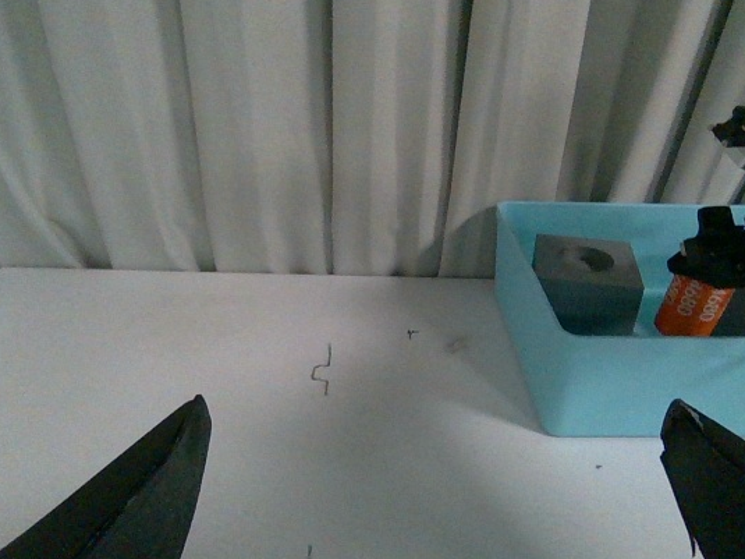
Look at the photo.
[INFO] fingers to the square-recess gray cube at (589, 276) forward along the tool axis: 340 mm
[INFO] TCP-closest the box at (595, 385) or the orange cylinder at (691, 308): The box
[INFO] the square-recess gray cube at (589, 276) side relative to gripper (left/right): Right
